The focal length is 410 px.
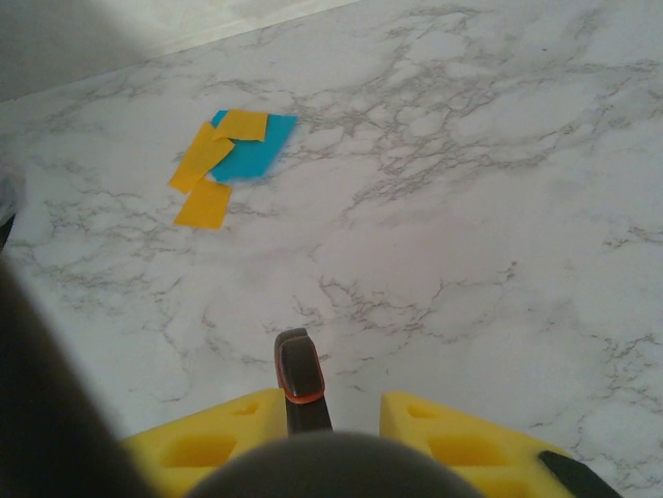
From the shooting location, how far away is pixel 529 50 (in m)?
0.38

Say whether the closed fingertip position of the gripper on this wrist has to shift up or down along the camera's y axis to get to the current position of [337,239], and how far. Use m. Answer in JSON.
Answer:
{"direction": "up", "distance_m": 0.047}

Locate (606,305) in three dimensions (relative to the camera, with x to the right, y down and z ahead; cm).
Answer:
(18.6, 3.6, 27.3)

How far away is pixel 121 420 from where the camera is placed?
0.31 m

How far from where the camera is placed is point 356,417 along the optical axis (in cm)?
27.8

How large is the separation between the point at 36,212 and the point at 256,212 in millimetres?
255

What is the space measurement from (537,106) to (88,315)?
17.12 inches

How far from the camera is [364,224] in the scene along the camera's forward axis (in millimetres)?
339

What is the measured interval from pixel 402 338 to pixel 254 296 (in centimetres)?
12.4

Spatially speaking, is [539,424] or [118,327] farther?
[118,327]

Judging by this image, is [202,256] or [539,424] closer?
[539,424]

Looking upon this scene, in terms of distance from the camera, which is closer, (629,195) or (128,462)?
(128,462)

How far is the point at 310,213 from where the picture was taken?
13.96 inches

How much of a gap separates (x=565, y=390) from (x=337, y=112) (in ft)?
0.98

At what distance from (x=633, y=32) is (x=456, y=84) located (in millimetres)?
158

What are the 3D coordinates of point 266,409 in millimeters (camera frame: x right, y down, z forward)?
(-12, 30, 78)

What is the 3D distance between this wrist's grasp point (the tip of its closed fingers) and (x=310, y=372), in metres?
0.07

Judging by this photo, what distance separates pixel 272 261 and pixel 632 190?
282 mm

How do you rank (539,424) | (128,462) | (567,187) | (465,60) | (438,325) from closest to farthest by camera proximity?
1. (128,462)
2. (539,424)
3. (438,325)
4. (567,187)
5. (465,60)

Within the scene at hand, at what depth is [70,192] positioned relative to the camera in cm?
43.2

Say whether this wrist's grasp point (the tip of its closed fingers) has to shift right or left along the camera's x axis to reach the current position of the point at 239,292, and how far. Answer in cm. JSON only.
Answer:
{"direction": "left", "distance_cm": 7.6}

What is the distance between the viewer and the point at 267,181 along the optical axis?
379 millimetres

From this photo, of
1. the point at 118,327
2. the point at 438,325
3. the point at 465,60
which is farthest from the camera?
the point at 465,60

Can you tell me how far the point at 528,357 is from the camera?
0.27 m

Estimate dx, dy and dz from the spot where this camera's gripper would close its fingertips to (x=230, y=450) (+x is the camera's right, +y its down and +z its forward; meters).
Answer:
(-0.018, -0.002, -0.023)

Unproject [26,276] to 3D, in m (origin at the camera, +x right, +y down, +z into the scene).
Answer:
(-0.299, 0.024, 0.396)

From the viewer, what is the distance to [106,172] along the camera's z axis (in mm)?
433
